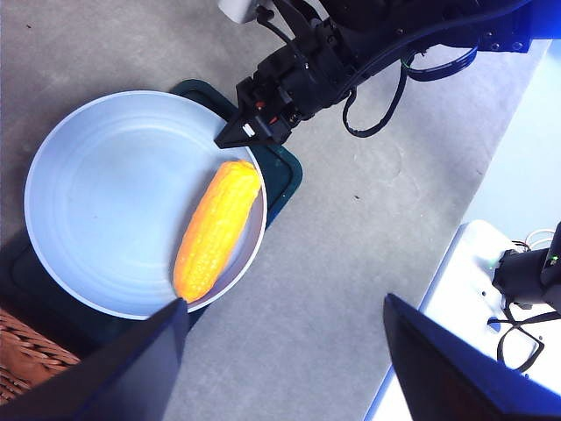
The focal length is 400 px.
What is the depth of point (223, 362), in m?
0.373
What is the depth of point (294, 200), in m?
0.437
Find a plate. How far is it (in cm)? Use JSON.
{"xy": [119, 175], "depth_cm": 38.2}
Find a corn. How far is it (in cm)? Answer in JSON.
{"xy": [216, 224], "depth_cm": 35.2}
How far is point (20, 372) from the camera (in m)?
0.301
